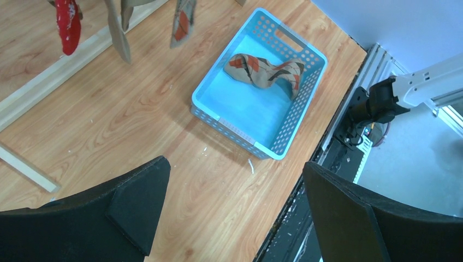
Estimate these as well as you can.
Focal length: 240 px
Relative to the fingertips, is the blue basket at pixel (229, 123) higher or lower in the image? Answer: higher
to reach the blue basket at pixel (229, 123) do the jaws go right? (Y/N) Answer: N
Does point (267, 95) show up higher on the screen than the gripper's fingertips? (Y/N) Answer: Y
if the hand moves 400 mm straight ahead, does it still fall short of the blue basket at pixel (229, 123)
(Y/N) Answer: N
